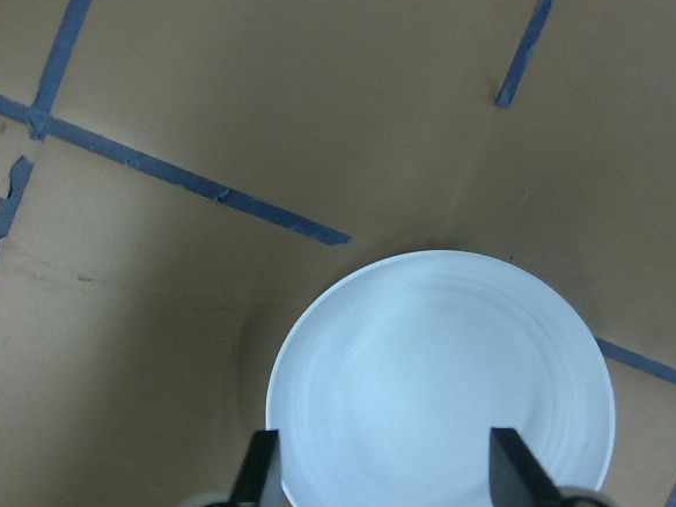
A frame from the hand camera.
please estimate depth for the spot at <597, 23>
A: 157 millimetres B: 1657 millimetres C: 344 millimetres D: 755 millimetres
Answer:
C
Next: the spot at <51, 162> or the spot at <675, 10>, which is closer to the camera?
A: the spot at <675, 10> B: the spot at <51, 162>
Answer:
B
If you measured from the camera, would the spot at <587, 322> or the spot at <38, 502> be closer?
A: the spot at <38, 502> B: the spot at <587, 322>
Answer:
A
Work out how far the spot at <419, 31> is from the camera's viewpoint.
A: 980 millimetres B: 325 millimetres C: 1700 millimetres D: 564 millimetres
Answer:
B
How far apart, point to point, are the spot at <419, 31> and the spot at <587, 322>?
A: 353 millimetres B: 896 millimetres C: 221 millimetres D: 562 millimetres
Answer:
C
